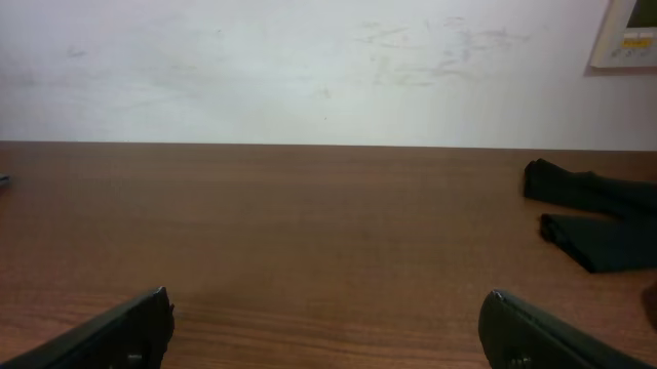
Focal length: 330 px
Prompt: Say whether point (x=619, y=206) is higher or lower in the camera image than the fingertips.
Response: higher

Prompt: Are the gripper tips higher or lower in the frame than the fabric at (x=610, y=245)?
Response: lower

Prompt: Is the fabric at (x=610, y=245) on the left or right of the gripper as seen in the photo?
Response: right

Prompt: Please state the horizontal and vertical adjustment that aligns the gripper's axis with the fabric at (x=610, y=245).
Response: right: 303 mm, down: 136 mm

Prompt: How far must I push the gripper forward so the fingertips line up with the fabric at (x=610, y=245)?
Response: 224 mm

